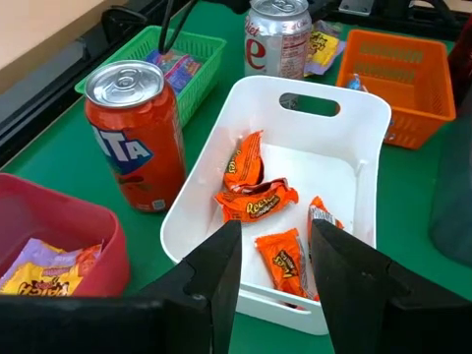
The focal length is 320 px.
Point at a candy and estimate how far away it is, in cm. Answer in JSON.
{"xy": [249, 207], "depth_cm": 26.6}
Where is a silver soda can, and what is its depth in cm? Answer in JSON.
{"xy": [277, 30], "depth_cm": 29.0}
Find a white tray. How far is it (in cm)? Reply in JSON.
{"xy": [319, 148], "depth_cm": 33.1}
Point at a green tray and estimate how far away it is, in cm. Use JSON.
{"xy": [204, 47], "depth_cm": 39.7}
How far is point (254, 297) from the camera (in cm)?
19.7
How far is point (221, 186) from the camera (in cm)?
29.4
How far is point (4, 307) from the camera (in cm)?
3.5
